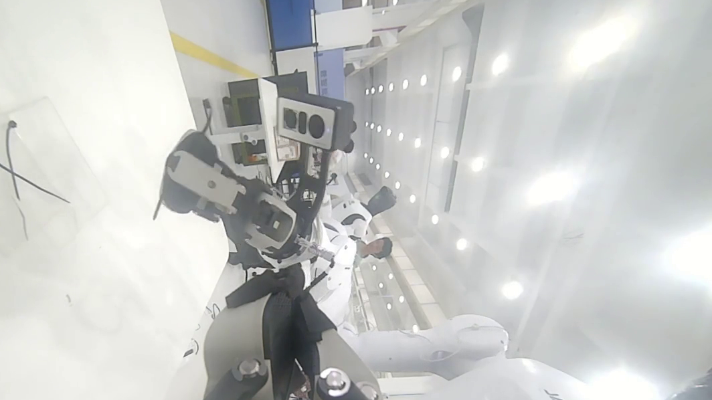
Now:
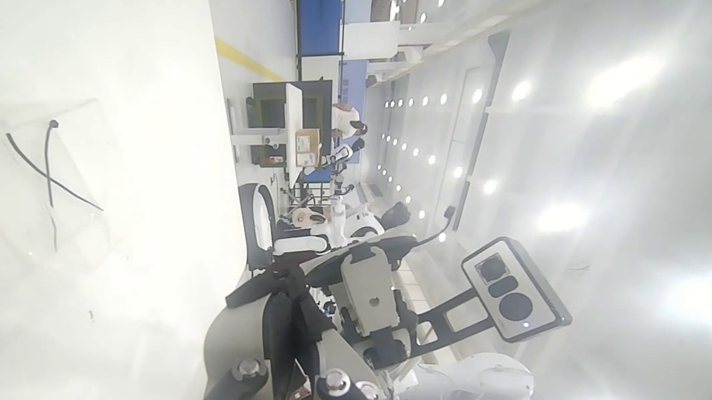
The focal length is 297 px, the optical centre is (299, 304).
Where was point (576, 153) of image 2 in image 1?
[560, 121]
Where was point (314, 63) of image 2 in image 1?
[289, 57]
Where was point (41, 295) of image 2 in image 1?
[16, 277]
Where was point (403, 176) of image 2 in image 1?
[390, 162]
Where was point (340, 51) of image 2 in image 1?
[314, 42]
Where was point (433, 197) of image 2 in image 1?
[423, 180]
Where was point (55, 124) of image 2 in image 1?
[13, 124]
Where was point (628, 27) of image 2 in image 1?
out of view
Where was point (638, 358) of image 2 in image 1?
[639, 319]
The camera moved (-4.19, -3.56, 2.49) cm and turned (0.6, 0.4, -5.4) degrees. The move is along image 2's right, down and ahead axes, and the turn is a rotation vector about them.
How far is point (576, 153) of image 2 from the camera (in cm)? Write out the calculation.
Match in image 1: (560, 121)
Lens distortion: small
With the camera's turn undone = (560, 121) rotated by (-0.6, -0.4, 5.4) degrees = (571, 151)
Shift in x = 571 − 576 = -5 px, too small to triangulate
Estimated depth ≈ 358.0 cm
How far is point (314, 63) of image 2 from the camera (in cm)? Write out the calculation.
Match in image 1: (289, 57)
Lens distortion: small
With the camera's turn undone = (289, 57) rotated by (-0.6, -0.4, 5.4) degrees = (310, 62)
Shift in x = 310 − 314 = -4 px, too small to triangulate
Estimated depth ≈ 472.9 cm
